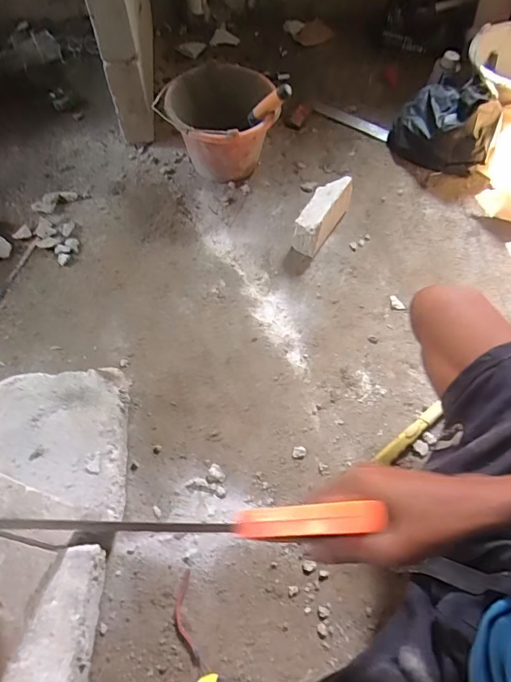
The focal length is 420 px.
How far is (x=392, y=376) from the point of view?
2.658 feet

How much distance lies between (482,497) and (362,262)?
697 mm

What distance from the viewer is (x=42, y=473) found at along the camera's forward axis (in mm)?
638

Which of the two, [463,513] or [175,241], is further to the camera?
[175,241]

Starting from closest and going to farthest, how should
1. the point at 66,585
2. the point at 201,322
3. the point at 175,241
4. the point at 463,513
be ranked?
the point at 463,513, the point at 66,585, the point at 201,322, the point at 175,241

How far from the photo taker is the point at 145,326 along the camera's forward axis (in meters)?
0.85

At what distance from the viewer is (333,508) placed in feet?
1.05

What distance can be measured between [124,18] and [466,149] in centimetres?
80.4

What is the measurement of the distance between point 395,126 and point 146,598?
116.7 cm

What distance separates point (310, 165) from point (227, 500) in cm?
82.5

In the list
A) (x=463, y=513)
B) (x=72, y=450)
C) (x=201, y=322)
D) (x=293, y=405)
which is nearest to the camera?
(x=463, y=513)

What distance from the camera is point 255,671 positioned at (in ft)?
1.94

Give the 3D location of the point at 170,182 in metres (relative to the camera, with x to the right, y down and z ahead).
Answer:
(-0.209, -0.389, 1.036)

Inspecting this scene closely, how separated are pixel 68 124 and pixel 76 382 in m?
0.81

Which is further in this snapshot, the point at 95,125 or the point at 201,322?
the point at 95,125

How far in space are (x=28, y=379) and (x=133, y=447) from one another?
0.21 metres

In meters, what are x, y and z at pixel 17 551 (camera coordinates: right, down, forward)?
(-0.261, 0.231, 0.462)

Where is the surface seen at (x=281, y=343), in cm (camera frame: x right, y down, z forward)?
(5.2, 0.5, 83.8)

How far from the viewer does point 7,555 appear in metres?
0.44

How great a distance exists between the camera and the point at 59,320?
0.86 m

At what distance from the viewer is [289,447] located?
74.1cm

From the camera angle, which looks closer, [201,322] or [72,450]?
[72,450]

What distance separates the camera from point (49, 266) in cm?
91.8
